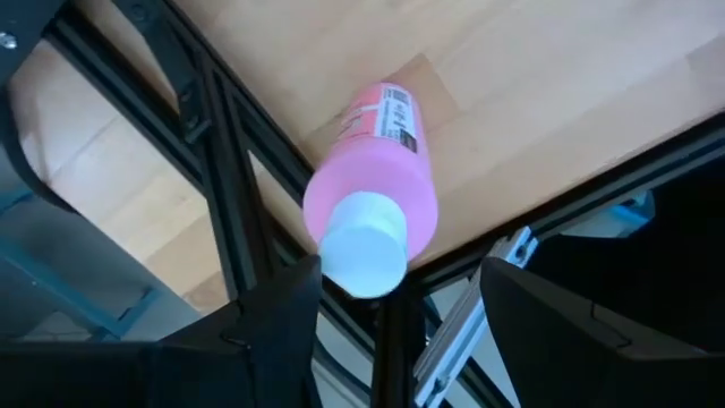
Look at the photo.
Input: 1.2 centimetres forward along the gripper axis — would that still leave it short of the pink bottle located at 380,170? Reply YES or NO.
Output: YES
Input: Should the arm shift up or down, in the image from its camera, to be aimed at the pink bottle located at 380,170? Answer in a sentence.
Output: For the fingers to point right at the pink bottle located at 380,170, the wrist-cam view says move up.
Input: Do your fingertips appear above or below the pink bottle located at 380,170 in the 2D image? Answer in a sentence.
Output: The fingertips appear below the pink bottle located at 380,170 in the 2D image.
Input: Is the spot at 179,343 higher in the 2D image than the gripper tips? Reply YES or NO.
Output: NO.
